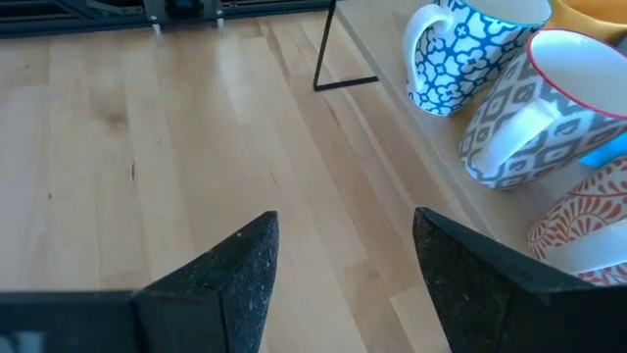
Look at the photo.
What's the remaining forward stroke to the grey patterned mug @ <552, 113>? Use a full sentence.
In the gripper's forward direction, the gap from the tips to the grey patterned mug @ <552, 113> measures 9.8 cm.
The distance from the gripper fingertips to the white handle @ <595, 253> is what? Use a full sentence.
The distance from the fingertips to the white handle @ <595, 253> is 17.7 cm.
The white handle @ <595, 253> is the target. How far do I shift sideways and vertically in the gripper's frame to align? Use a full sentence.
To center the white handle @ <595, 253> on the tool axis, the gripper moves 15.7 cm to the right and 5.2 cm down.
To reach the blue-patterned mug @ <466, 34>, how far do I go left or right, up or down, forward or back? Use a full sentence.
The fingertips will meet the blue-patterned mug @ <466, 34> after a gripper-frame move of 10.3 cm to the right, 7.3 cm up and 16.0 cm forward.
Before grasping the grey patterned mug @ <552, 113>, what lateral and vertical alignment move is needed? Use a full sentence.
To center the grey patterned mug @ <552, 113> on the tool axis, the gripper moves 13.5 cm to the right and 2.5 cm up.
